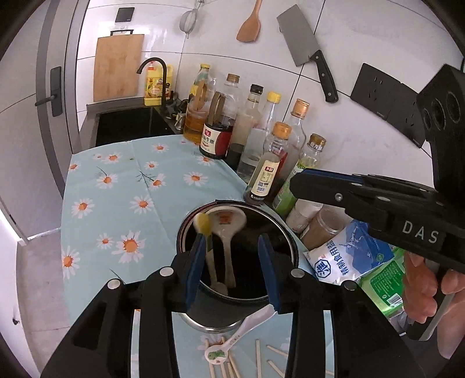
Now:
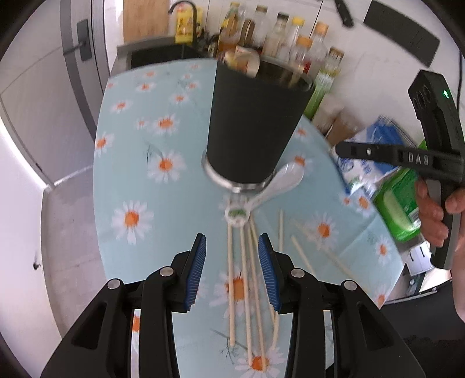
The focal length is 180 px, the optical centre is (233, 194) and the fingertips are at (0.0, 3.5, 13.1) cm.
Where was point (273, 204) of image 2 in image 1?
[250, 337]
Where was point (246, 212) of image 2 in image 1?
[224, 352]
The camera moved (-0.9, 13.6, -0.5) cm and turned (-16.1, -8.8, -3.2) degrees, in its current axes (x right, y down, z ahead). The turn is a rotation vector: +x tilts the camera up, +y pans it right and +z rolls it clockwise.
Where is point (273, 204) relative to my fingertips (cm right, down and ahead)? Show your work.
Same point in image 1: (250, 337)
Lens distortion: too large to triangulate
Estimated depth ≈ 25.6 cm
Right of the camera = (x − centre x) × depth ÷ focal length = (273 − 233) × 25.6 ÷ 180 = 5.7 cm
Down from the camera = (y − centre y) × depth ÷ focal length = (204 − 194) × 25.6 ÷ 180 = 1.4 cm
Offset = (right, down, depth) − fingertips = (5.7, 1.4, 25.6) − (0.0, 3.5, 13.1) = (5.7, -2.1, 12.5) cm
Between the fingers? no
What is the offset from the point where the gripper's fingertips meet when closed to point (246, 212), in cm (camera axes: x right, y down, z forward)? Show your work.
Same point in image 1: (224, 352)
Lens distortion: too large to triangulate
Estimated depth ≈ 23.7 cm
Right of the camera = (x − centre x) × depth ÷ focal length = (246 − 233) × 23.7 ÷ 180 = 1.7 cm
Down from the camera = (y − centre y) × depth ÷ focal length = (212 − 194) × 23.7 ÷ 180 = 2.4 cm
Offset = (right, down, depth) − fingertips = (1.7, 2.4, 23.7) − (0.0, 3.5, 13.1) = (1.7, -1.1, 10.6) cm
Between the fingers? no
